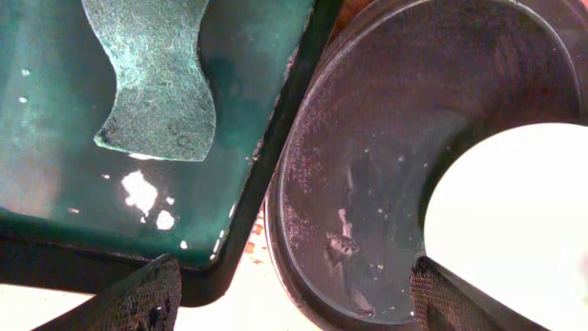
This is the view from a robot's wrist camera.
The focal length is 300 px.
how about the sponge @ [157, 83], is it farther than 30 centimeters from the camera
no
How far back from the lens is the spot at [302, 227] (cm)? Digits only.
25.5
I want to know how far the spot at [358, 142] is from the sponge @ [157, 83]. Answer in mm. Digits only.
155
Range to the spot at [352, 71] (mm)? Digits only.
228
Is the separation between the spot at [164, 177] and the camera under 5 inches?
no
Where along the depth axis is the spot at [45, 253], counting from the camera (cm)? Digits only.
20.2
